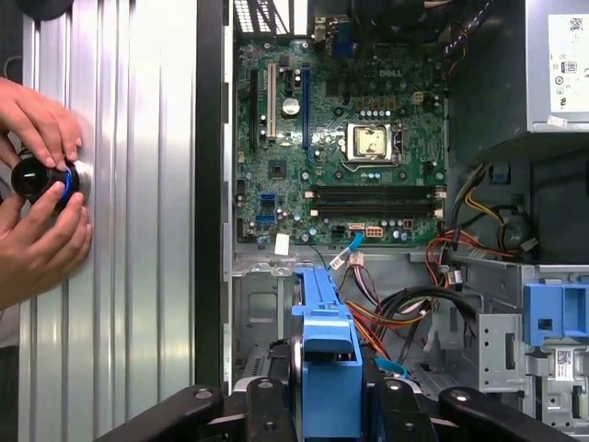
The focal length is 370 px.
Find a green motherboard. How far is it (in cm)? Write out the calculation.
Pixel: (340, 133)
Opposite edges: (238, 142), (444, 144)
Size in pixels = sqrt((444 - 238)^2 + (144 - 142)^2) = 206 px
Actual size ≈ 24.4 cm
Depth = focal length * actual size / size in pixels = 370 * 24.4 / 206 = 43.8 cm
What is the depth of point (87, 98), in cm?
45.0
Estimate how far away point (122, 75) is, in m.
0.451
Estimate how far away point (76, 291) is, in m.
0.445
